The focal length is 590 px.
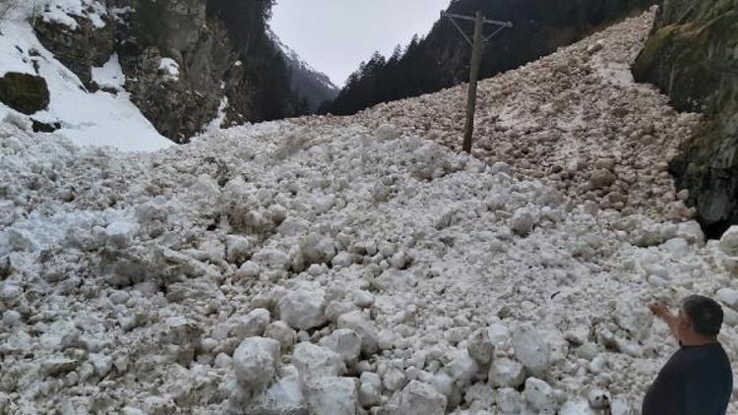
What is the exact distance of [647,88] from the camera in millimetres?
10477

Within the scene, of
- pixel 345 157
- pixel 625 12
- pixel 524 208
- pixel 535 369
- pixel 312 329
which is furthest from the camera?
pixel 625 12

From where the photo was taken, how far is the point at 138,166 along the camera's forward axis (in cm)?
887

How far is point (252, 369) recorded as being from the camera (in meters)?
4.51

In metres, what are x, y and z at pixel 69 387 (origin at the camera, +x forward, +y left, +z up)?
(4.89, 2.50, -1.51)

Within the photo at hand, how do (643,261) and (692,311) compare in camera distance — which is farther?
(643,261)

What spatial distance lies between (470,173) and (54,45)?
1046 inches

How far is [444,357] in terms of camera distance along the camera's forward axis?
4879 mm

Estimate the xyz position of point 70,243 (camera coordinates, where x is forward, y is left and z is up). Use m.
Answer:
(6.75, 3.43, -0.41)

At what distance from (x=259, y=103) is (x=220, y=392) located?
5661 centimetres

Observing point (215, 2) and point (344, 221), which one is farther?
point (215, 2)

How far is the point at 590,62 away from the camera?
12.6 m

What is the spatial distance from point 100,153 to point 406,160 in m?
4.64

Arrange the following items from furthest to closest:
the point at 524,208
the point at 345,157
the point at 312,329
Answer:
1. the point at 345,157
2. the point at 524,208
3. the point at 312,329

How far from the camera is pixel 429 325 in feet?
17.7

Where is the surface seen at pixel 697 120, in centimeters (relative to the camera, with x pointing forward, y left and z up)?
(849, -475, 126)

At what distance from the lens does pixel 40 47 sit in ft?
84.2

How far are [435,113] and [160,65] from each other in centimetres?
2830

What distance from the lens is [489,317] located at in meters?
5.48

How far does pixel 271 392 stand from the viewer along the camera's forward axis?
4.54 m

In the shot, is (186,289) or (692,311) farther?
(186,289)

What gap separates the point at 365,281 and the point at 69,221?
3775 millimetres

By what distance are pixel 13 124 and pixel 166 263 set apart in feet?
15.7
